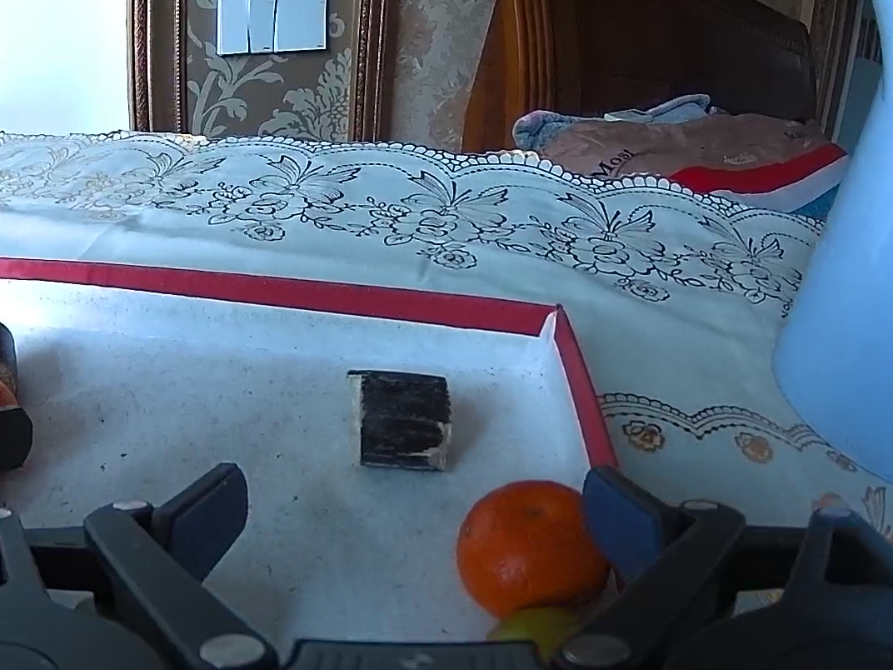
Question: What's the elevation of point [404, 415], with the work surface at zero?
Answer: 3.1 centimetres

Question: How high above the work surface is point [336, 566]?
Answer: 0.0 centimetres

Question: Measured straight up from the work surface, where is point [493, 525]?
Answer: 2.9 centimetres

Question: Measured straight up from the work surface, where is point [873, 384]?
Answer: 3.5 centimetres

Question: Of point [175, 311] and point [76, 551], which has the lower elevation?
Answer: Point [175, 311]

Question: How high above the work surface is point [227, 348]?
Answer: 0.0 centimetres

